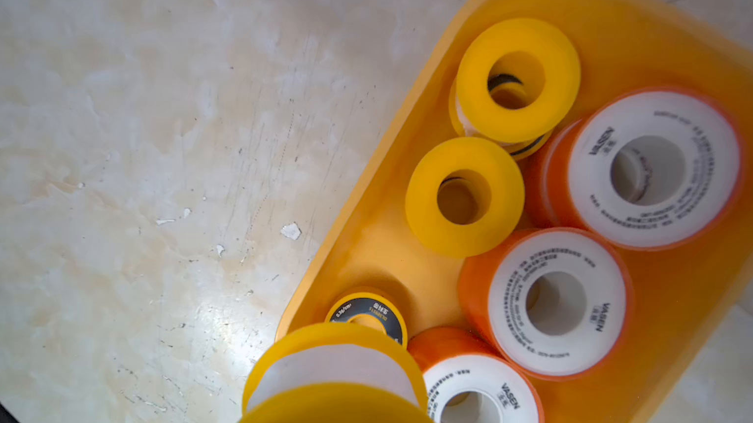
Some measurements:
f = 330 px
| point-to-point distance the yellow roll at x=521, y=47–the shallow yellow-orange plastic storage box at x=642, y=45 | 0.05 metres |
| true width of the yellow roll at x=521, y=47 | 0.06 metres |
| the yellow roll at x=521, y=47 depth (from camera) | 0.17 metres |
